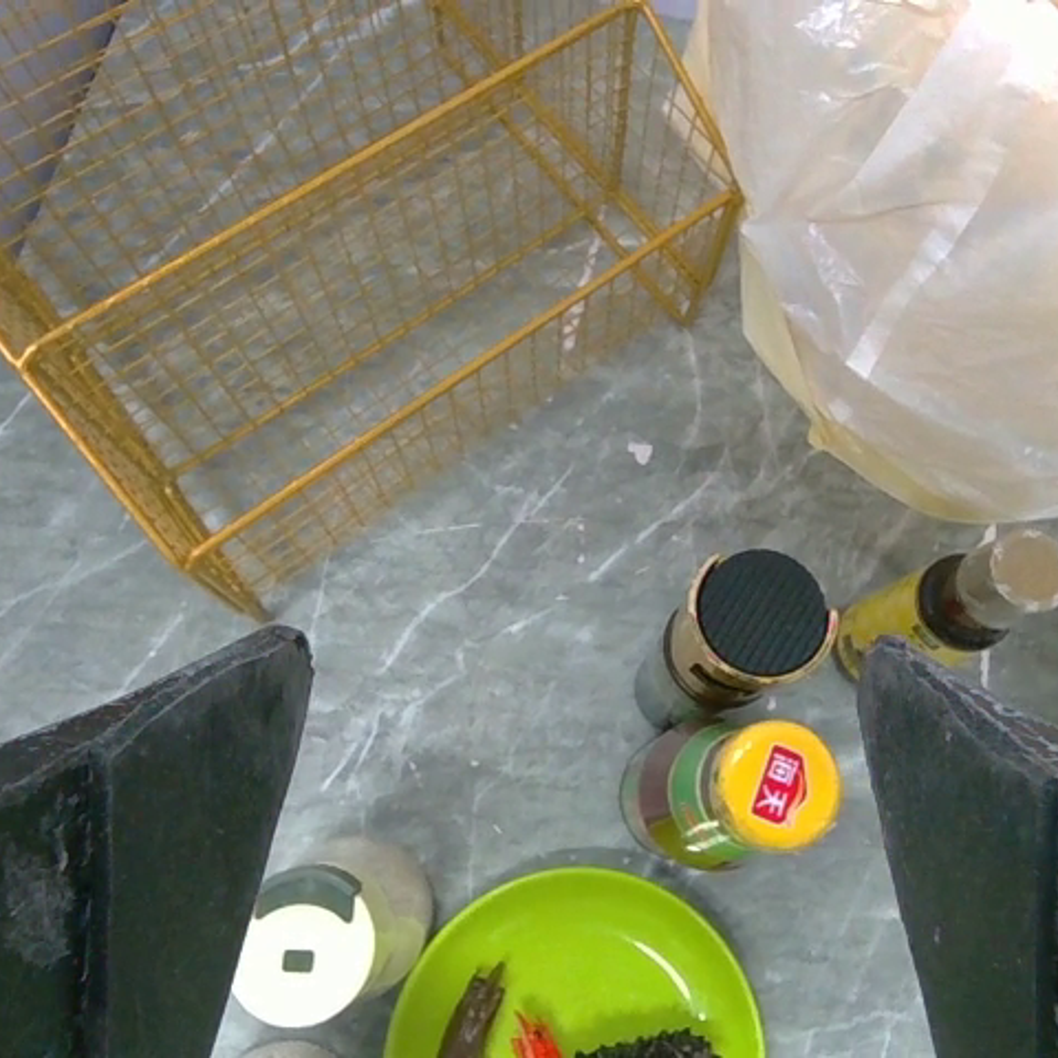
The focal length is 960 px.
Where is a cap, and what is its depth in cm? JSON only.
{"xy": [779, 772], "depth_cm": 24.2}
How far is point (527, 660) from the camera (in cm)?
43.6
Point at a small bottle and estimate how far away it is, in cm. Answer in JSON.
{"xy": [953, 607], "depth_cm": 33.8}
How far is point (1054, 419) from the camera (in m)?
0.317
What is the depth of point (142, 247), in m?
0.478
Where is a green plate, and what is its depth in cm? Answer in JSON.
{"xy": [622, 968], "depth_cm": 39.7}
